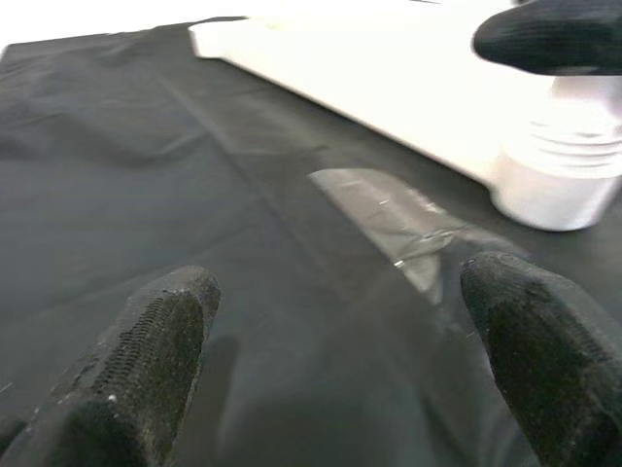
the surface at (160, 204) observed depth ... 229 millimeters.
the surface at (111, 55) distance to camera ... 452 millimeters.
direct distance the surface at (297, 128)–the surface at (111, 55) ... 293 millimeters.
